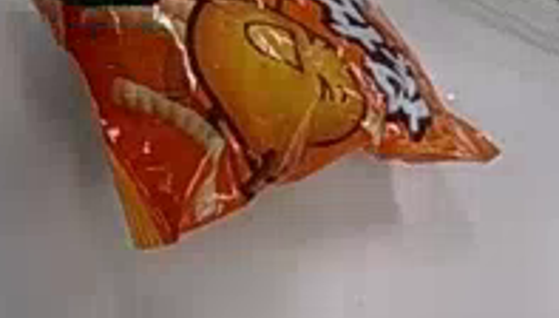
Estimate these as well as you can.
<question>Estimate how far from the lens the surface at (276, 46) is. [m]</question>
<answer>about 0.250 meters</answer>
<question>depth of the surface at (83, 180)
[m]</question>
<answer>about 0.272 meters</answer>
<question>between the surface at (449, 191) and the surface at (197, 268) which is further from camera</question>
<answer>the surface at (449, 191)</answer>
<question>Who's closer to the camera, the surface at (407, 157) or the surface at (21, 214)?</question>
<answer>the surface at (21, 214)</answer>
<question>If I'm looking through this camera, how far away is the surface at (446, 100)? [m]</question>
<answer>about 0.439 meters</answer>
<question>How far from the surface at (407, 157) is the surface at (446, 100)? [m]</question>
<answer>about 0.155 meters</answer>
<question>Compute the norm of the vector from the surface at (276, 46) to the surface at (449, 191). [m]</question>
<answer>about 0.189 meters</answer>
